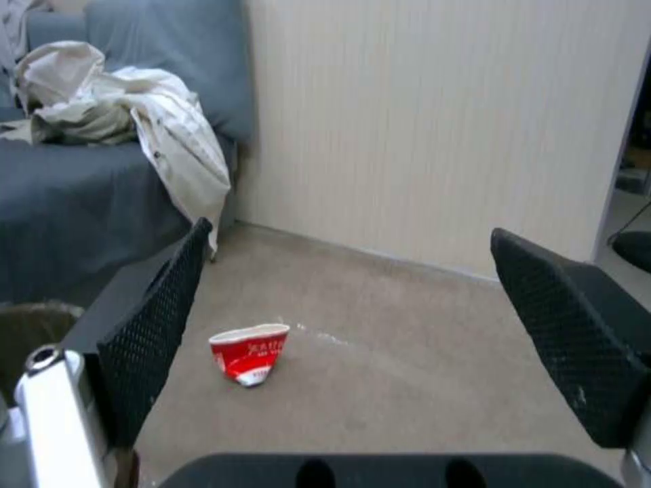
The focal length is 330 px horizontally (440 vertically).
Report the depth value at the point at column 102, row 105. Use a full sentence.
From the lens, the point at column 102, row 105 is about 87.6 cm away.
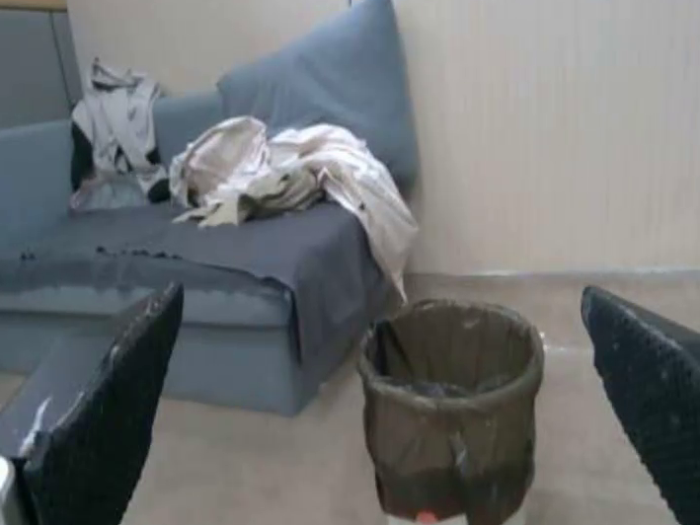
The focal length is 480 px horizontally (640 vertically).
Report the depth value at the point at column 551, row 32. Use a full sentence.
From the lens, the point at column 551, row 32 is about 139.8 cm away.
